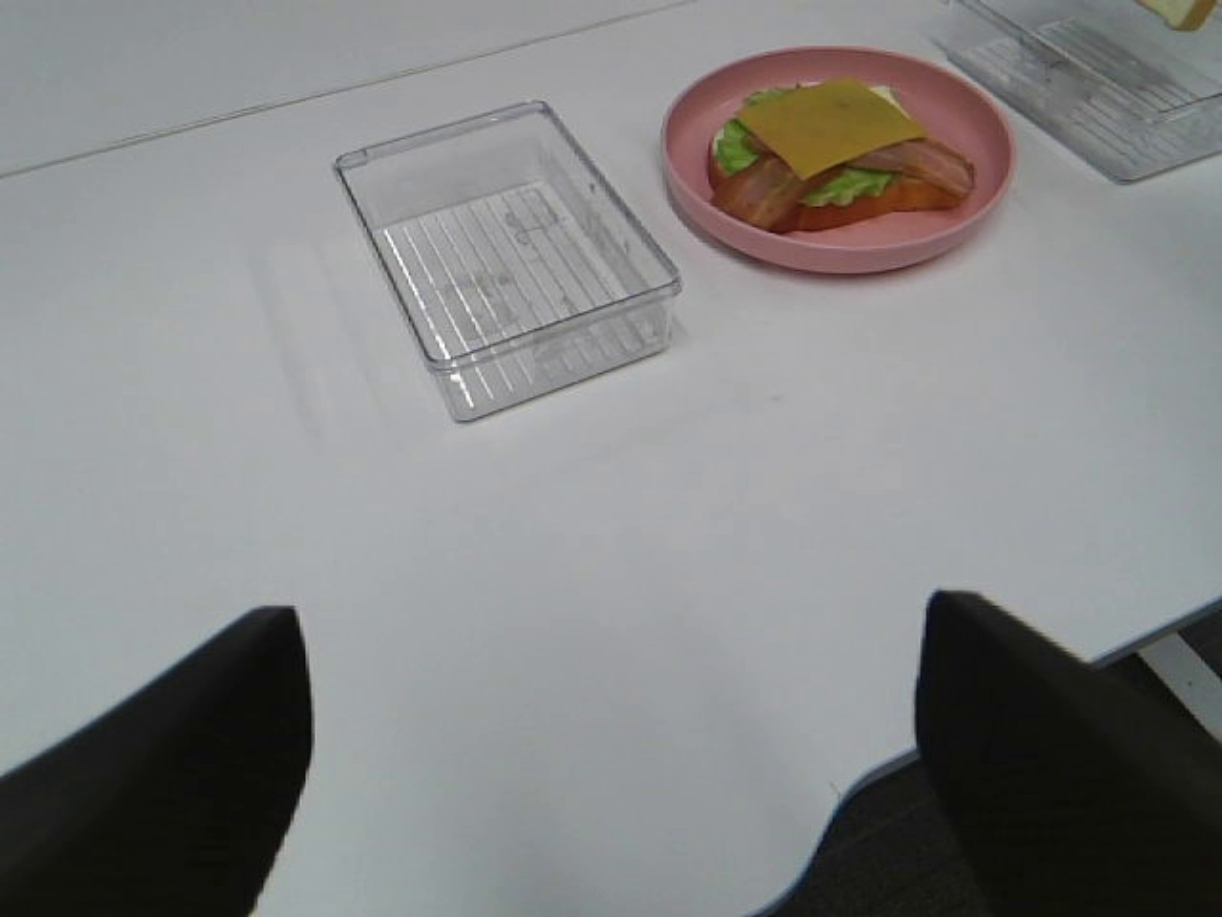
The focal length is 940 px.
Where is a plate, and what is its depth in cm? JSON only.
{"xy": [957, 113], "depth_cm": 59.4}
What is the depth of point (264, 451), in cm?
46.1
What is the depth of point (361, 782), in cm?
35.3
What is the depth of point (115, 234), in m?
0.580
